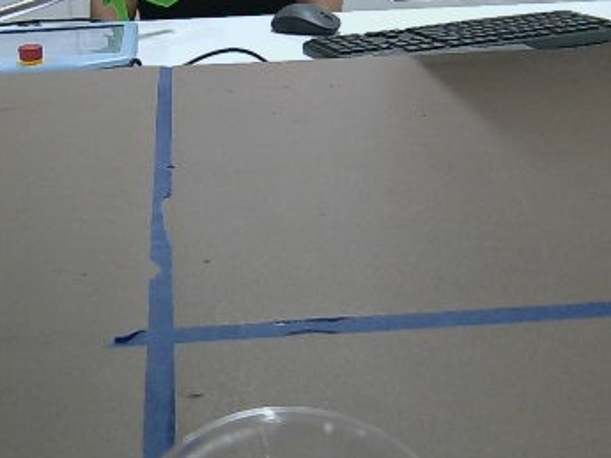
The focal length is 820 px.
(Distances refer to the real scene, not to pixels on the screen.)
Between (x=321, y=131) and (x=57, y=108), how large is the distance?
7.59 inches

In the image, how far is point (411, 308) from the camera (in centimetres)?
34.1

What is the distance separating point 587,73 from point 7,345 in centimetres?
50.6

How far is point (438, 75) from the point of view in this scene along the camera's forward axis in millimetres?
646

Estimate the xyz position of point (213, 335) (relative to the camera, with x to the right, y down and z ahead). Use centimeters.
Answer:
(-3.6, 4.1, 31.8)

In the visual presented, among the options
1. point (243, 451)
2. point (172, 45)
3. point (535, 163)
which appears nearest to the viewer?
point (243, 451)

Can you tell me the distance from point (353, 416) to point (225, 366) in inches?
2.01

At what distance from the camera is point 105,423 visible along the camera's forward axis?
270 mm

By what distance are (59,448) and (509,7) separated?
1264mm

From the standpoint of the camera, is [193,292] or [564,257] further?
[564,257]

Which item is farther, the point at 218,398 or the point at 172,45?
the point at 172,45

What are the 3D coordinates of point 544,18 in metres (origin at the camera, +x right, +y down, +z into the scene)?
(0.347, -0.308, 1.220)

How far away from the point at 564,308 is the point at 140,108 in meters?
0.336

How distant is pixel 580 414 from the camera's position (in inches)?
11.17

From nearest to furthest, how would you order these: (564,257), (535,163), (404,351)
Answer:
(404,351), (564,257), (535,163)

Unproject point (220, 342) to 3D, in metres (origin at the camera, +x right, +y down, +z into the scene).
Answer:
(-0.033, 0.043, 0.314)

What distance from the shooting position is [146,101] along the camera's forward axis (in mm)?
584

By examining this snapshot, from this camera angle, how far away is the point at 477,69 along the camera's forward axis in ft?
2.163

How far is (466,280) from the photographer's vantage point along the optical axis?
0.361 meters

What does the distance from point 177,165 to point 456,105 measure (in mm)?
215

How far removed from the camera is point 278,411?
0.277m

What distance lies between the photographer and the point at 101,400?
28.0 centimetres
